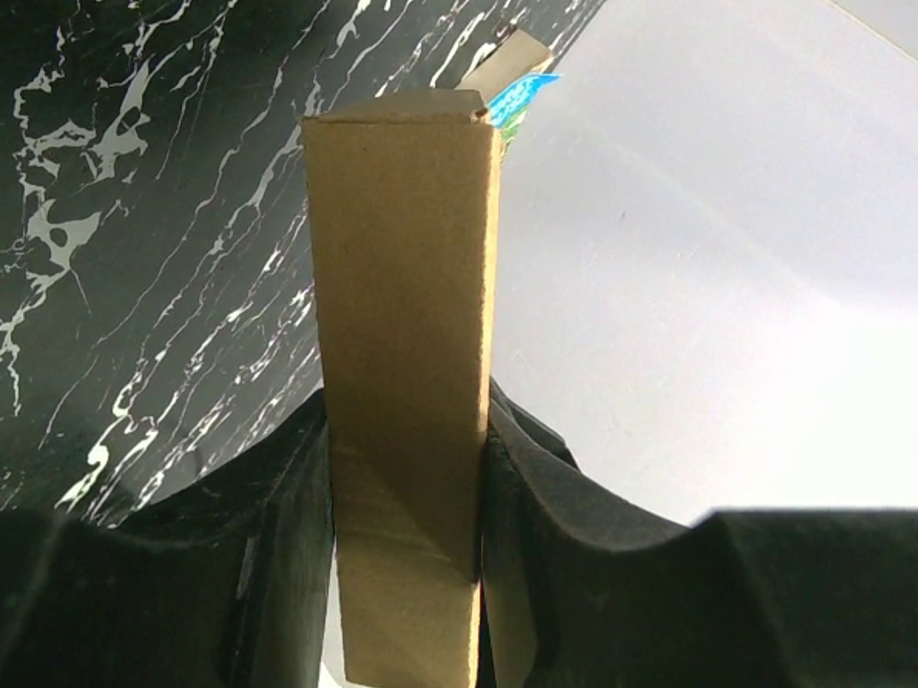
Right now, the brown cardboard blank at 405,164 is 71 mm from the gripper tips.
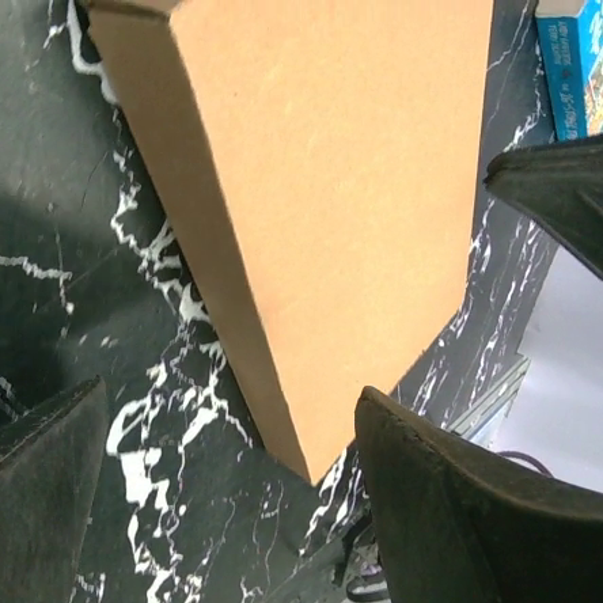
Right now, the box at 306,129 is 73 mm from the gripper tips.
